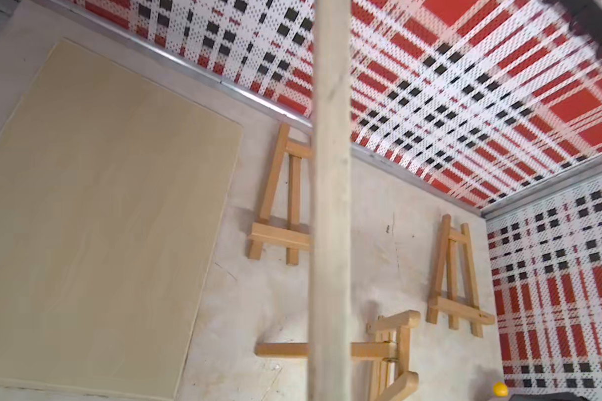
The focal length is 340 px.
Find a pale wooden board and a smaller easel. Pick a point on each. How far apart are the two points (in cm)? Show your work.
Pale wooden board: at (52, 291), depth ~ 42.8 cm
Smaller easel: at (453, 238), depth ~ 85.3 cm
Gap in the image plane ~ 68.3 cm
Depth gap = 85.3 - 42.8 = 42.5 cm
Distance = sqrt(gap in the image plane**2 + depth gap**2) = sqrt(68.3**2 + 42.5**2) = 80.4 cm
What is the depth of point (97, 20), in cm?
58.4
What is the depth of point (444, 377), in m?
0.735
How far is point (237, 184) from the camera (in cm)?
61.4
